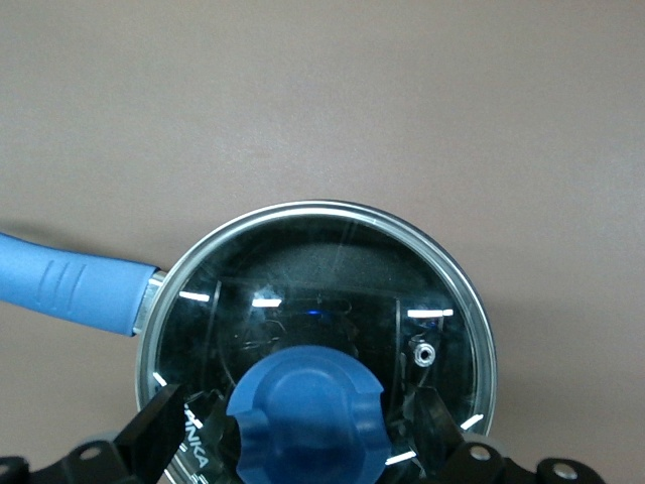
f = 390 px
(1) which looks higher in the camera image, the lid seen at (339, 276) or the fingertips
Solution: the lid seen at (339, 276)
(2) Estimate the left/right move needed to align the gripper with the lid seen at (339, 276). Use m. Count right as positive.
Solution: 0.017
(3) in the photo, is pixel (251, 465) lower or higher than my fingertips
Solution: lower
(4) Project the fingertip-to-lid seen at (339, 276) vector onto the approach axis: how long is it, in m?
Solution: 0.028
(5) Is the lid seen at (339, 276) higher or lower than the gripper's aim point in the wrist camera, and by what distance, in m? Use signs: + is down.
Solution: -0.045
